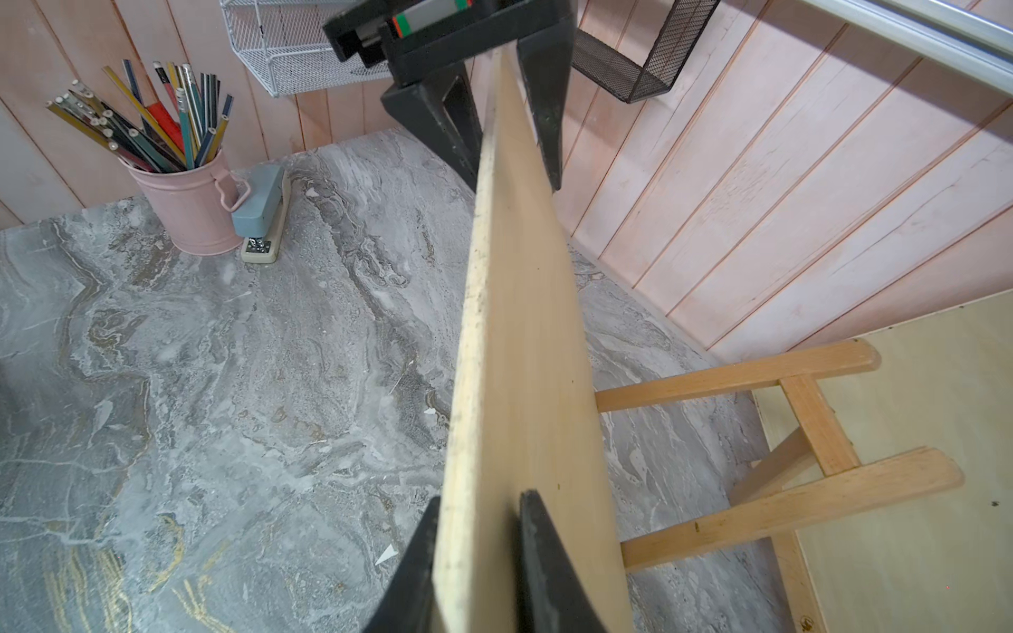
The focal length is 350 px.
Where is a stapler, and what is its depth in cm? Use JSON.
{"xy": [258, 218], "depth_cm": 43.4}
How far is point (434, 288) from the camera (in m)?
0.509
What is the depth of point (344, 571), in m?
0.310
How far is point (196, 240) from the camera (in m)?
0.441
